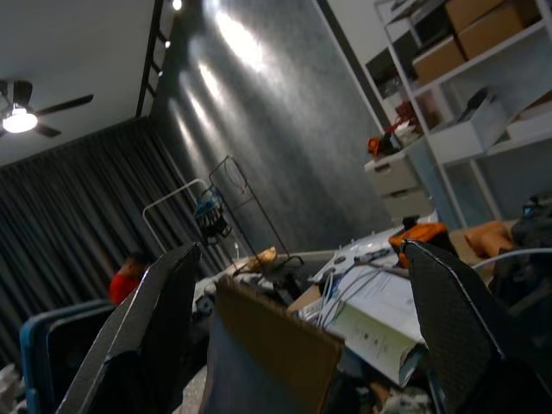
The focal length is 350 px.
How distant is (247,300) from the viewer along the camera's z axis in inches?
4.56

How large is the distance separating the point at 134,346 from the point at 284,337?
0.054 metres

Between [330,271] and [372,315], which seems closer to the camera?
[372,315]

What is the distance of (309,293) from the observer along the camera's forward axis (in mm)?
914

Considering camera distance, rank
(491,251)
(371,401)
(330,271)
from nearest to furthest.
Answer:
(371,401) → (491,251) → (330,271)

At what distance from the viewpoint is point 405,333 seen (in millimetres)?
359

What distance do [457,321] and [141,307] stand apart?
67mm

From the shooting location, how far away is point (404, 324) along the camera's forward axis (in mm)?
370

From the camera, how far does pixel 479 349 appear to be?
0.066 metres

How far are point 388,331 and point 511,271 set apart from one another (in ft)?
0.573

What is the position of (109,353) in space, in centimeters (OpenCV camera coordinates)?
(-3.1, 2.8, 6.4)

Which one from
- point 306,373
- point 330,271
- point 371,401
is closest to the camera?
point 306,373

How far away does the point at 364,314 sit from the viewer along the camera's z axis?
0.431m

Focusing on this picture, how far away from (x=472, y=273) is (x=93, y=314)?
0.185 metres

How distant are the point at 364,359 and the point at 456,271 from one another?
1.123ft

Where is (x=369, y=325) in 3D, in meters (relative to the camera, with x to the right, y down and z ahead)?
(0.109, 0.144, 0.409)

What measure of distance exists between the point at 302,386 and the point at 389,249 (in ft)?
2.419

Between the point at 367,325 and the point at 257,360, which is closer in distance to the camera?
the point at 257,360

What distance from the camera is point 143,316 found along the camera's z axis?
0.233 feet

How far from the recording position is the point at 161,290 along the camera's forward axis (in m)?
0.077

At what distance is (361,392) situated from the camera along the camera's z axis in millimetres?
383

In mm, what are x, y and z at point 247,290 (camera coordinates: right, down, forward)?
(-10, 29, 118)
